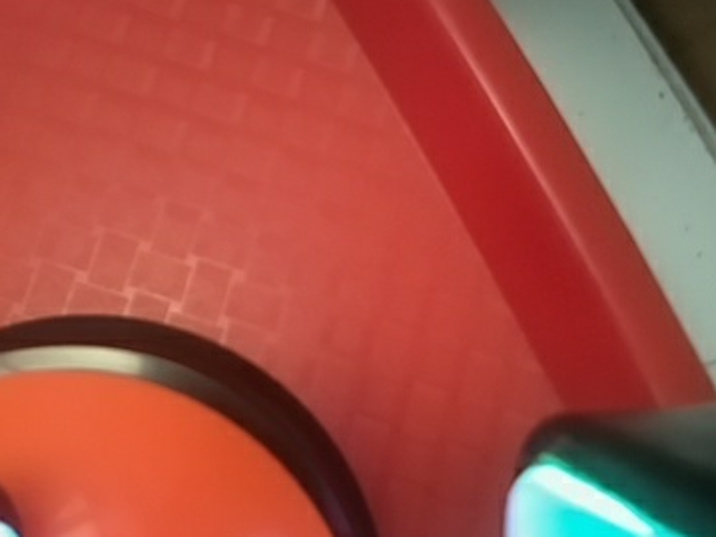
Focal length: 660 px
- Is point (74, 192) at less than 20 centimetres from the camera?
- Yes.
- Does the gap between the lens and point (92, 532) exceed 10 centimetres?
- No.
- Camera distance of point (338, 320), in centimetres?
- 11.3 centimetres.
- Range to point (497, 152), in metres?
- 0.109 metres.
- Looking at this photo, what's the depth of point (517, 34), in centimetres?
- 13.2 centimetres.
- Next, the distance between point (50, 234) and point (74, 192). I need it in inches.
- 0.3 inches.
